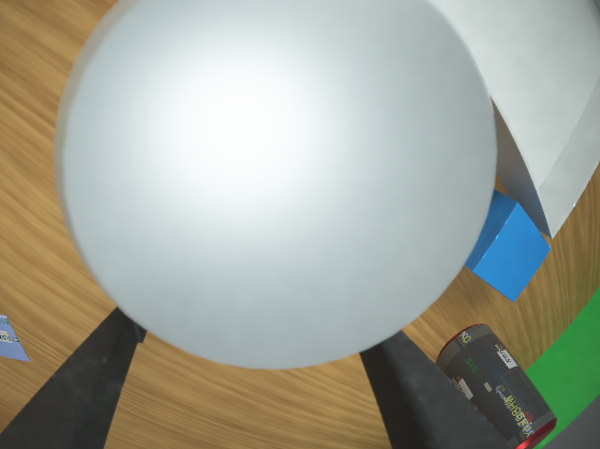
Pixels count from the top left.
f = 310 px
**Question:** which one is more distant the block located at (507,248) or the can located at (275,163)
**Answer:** The block.

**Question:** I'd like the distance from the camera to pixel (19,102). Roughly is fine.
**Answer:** 102 millimetres.

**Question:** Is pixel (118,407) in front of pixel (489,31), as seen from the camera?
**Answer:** Nope.

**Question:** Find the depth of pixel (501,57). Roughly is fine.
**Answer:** 145 millimetres.

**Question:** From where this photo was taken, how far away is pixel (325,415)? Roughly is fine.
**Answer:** 260 millimetres.

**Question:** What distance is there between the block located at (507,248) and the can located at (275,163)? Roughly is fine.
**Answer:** 186 millimetres.

